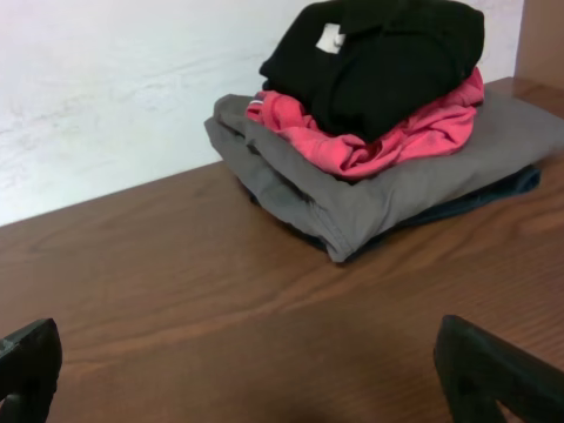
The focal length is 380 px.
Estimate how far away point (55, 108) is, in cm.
54.0
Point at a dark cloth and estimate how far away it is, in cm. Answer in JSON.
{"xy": [405, 59], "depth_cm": 32.3}
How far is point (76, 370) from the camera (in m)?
0.325
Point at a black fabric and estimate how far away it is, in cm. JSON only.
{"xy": [521, 182], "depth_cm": 37.4}
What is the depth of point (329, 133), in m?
0.355
